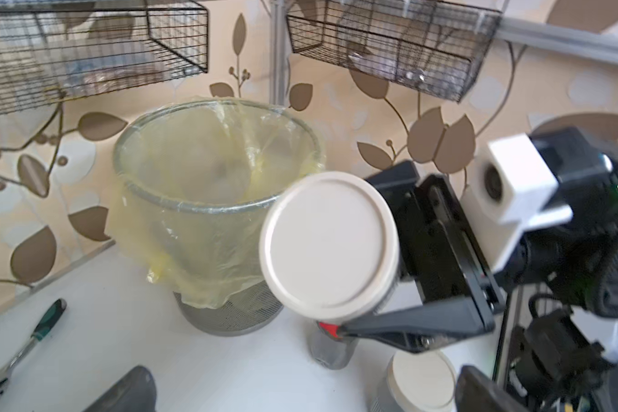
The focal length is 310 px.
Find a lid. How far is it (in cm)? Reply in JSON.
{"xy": [328, 233], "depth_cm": 17.4}
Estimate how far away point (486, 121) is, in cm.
63.8
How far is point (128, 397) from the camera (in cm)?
8.1
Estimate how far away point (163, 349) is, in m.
0.478
